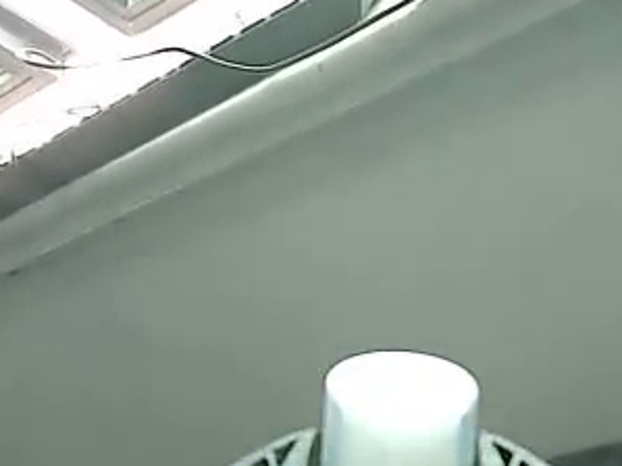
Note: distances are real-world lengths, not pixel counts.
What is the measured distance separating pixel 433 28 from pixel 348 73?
4.7 centimetres

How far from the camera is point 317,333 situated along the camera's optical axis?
1.820 ft

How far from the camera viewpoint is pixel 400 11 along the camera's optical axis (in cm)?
41.7

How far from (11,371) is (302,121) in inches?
13.16

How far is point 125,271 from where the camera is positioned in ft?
1.932

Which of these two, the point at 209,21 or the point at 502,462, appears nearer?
the point at 502,462

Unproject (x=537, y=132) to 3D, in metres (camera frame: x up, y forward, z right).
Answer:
(0.048, 0.441, 0.108)

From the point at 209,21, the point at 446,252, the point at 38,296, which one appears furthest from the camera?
the point at 209,21

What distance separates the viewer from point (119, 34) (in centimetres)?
107.5

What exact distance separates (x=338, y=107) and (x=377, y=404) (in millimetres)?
341

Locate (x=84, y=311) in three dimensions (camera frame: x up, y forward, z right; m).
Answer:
(-0.050, 0.620, -0.144)

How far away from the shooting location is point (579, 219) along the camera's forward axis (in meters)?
0.454

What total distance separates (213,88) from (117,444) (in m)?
0.306

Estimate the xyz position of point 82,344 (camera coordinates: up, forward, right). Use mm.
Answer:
(-74, 638, -149)

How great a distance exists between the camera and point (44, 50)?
1119mm

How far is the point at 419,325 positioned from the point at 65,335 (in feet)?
0.819

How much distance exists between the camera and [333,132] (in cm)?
48.5

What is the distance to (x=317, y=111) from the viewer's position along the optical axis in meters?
0.451

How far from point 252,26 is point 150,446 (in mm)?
324

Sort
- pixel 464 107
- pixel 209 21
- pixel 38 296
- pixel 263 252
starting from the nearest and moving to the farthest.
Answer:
pixel 464 107
pixel 263 252
pixel 38 296
pixel 209 21

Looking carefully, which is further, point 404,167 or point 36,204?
point 36,204

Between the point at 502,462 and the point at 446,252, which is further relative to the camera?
the point at 446,252

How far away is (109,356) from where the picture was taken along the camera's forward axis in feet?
2.079
